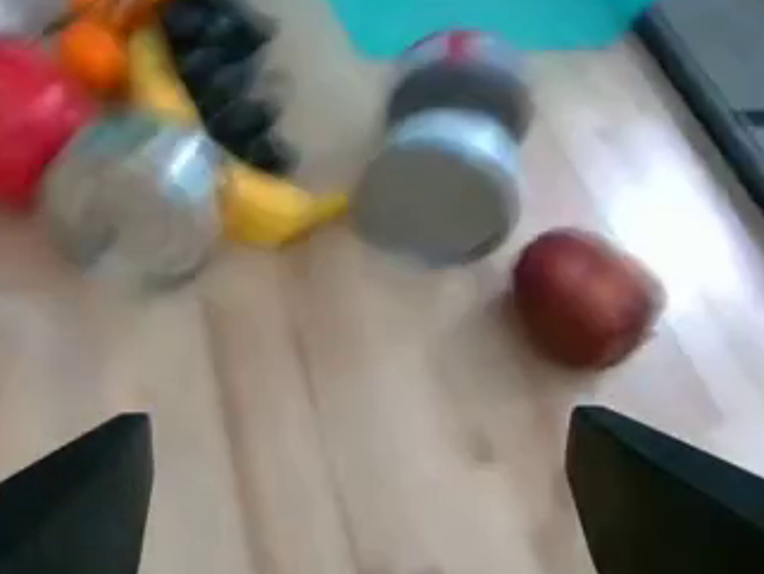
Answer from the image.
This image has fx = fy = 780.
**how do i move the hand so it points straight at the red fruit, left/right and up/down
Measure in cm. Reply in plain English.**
About 15.1 centimeters left and 2.1 centimeters up.

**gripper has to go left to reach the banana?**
yes

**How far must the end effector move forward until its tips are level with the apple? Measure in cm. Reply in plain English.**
The apple: 26.9 centimeters.

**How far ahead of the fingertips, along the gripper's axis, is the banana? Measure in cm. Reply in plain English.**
Around 31.5 centimeters forward.

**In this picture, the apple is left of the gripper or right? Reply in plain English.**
Right, that's it.

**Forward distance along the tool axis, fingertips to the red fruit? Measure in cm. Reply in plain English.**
26.9 centimeters.

